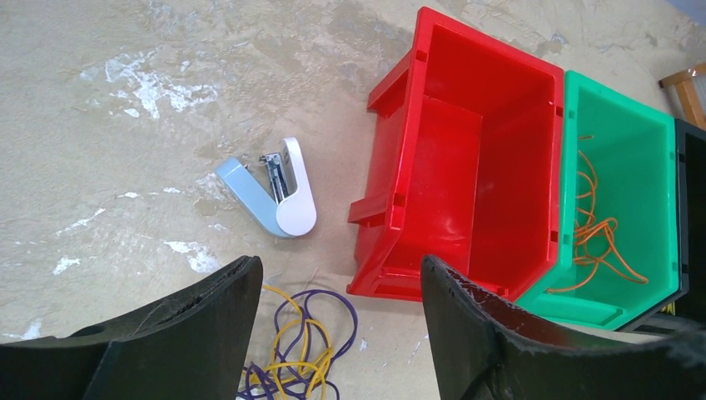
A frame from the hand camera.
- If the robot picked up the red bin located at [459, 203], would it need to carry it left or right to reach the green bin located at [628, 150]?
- right
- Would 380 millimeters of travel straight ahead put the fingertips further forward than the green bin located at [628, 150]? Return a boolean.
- true
